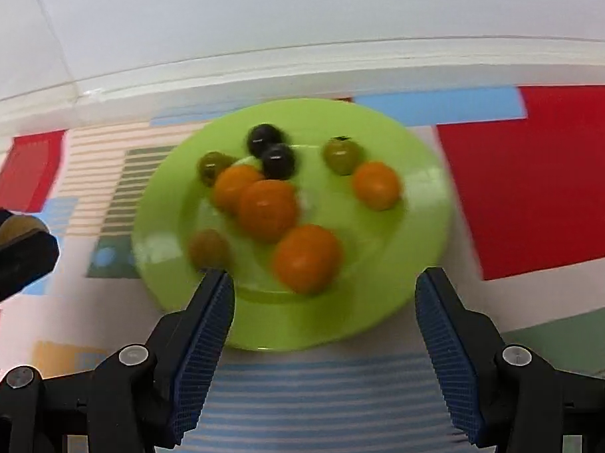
1. If a camera held a short fixed distance away must tile images to capture a whole object, which of the large orange seen at (265, 206) or the green plate seen at (387, 248) would need more tiles?
a. the large orange
b. the green plate
b. the green plate
2. If I poke the colourful patchwork cloth seen at (594, 242) on its left side, will it slide toward the centre of the photo?
a. yes
b. no
b. no
